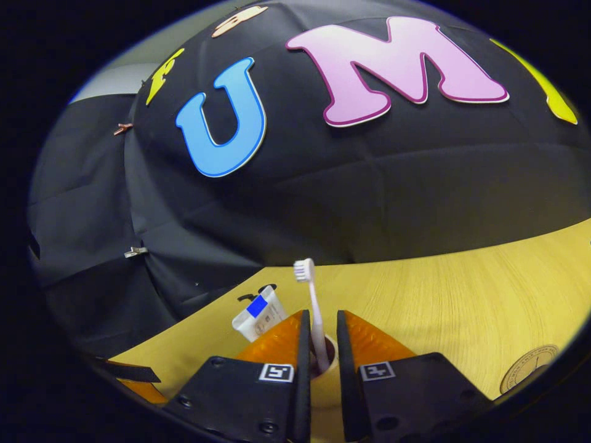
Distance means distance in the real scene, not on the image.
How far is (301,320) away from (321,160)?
318mm

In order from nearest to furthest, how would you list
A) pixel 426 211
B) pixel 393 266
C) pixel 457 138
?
pixel 457 138 < pixel 426 211 < pixel 393 266

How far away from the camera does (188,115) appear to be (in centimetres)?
41.5

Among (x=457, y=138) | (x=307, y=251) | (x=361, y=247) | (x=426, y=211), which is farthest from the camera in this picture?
(x=307, y=251)

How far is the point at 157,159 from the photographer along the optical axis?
0.53 m

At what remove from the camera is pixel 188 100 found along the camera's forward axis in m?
0.39

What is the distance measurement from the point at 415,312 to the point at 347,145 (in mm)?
331

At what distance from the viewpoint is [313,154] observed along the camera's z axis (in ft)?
1.17

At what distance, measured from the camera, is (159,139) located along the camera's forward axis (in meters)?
0.48

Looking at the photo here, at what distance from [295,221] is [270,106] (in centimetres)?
29.9

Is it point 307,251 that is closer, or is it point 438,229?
point 438,229

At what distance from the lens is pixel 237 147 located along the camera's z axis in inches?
16.13

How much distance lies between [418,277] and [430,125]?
308 mm

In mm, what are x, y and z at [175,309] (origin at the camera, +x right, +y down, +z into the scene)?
(-560, 443, 697)

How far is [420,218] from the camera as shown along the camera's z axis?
0.32 m

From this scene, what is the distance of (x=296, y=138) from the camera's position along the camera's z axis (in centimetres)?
35.1

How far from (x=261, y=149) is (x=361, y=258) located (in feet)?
1.18

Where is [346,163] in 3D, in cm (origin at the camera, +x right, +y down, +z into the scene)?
(9.1, -12.2, 33.9)

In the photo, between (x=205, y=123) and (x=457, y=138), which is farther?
(x=205, y=123)

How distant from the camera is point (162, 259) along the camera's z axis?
2.240 feet

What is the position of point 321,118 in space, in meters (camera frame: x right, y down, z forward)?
(0.042, -0.212, 0.310)

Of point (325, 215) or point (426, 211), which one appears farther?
point (325, 215)

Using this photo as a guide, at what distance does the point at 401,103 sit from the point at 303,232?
0.38 metres
